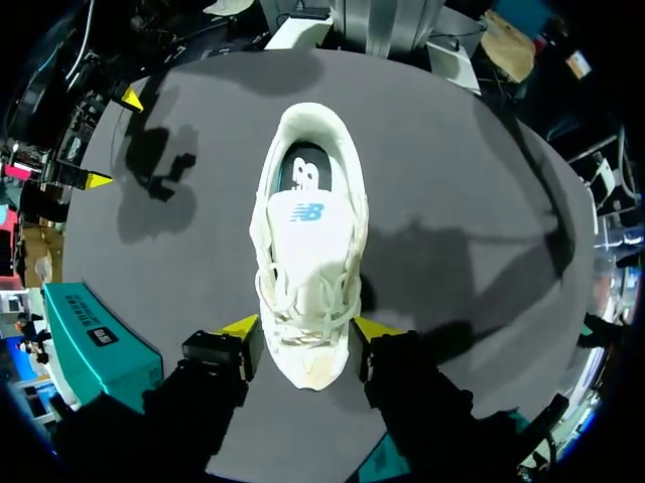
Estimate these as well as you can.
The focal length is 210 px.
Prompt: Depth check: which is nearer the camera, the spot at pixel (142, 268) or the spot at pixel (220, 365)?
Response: spot at pixel (220, 365)

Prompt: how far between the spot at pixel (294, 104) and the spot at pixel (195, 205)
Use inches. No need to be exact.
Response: 8

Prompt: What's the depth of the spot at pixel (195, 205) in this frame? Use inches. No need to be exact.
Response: 11

